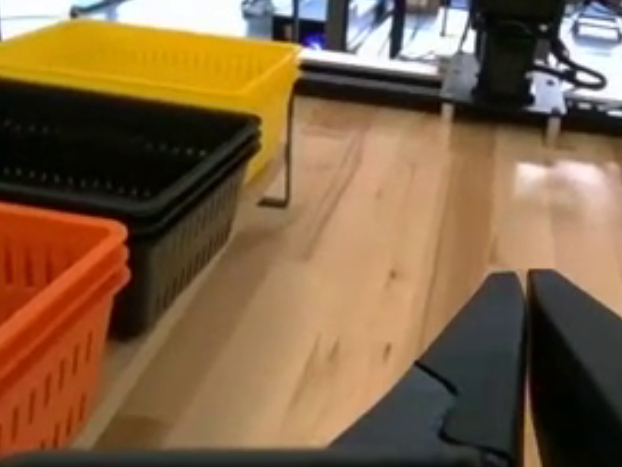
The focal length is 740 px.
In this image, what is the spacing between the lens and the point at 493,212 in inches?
21.35

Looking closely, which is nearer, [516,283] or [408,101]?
[516,283]

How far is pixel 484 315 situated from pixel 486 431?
0.03 metres

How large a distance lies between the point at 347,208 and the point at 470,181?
12.0cm

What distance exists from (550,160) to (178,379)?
406 millimetres

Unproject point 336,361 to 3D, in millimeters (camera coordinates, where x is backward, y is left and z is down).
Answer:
(-385, -15, 64)

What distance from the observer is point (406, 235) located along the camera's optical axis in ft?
1.66

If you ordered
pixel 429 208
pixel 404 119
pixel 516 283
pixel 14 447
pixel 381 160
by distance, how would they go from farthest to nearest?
1. pixel 404 119
2. pixel 381 160
3. pixel 429 208
4. pixel 14 447
5. pixel 516 283

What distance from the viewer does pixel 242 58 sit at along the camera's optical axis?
1.578 feet

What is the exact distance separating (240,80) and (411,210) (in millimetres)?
153

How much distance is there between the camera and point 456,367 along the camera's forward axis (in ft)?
0.24

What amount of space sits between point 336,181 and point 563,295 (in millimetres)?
493

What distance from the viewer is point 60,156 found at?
0.40 metres

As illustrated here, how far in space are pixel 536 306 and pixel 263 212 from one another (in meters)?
0.45

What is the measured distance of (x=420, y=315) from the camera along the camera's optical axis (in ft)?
1.38

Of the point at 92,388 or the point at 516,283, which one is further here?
the point at 92,388

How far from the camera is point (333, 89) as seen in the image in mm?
768

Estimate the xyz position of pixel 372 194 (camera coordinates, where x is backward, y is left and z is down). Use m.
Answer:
(-0.560, -0.048, -0.030)

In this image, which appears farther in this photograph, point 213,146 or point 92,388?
point 213,146

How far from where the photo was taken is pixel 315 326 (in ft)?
1.35

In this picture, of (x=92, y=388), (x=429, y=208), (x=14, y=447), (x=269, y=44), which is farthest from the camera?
(x=429, y=208)

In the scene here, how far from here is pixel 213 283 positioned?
446 millimetres

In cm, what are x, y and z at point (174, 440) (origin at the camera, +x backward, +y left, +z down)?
(-33.5, 5.5, 8.7)
